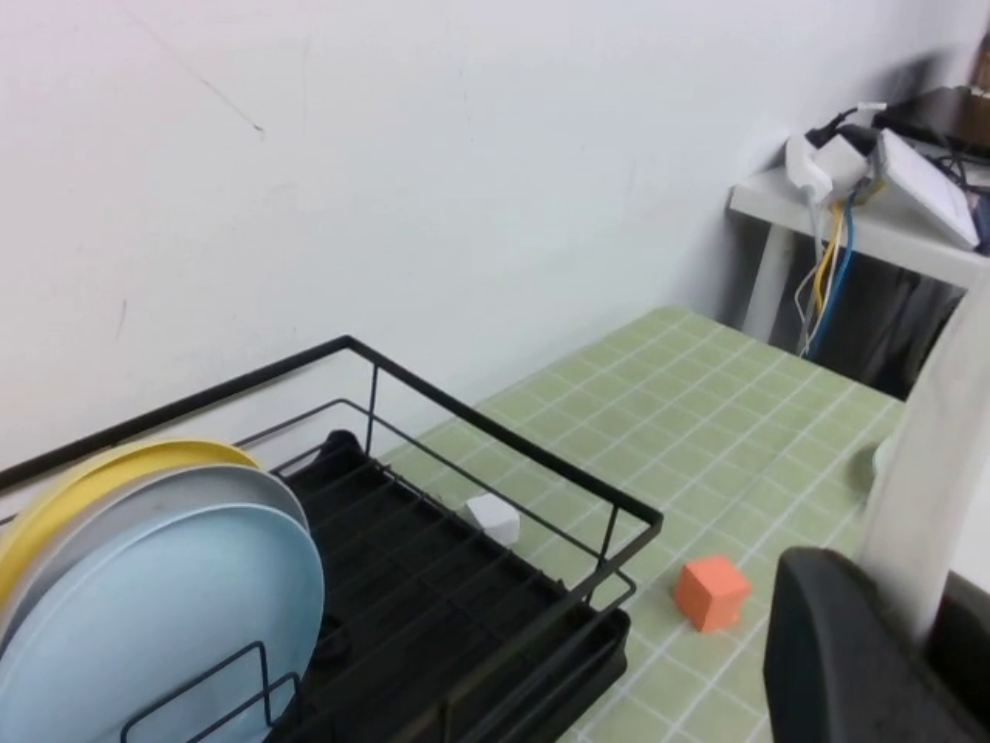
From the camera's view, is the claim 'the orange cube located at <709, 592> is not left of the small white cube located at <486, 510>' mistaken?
no

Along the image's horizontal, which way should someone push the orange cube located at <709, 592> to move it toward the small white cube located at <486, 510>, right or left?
left

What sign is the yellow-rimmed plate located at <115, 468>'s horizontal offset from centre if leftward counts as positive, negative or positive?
positive

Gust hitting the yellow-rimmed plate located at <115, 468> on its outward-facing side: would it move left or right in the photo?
right

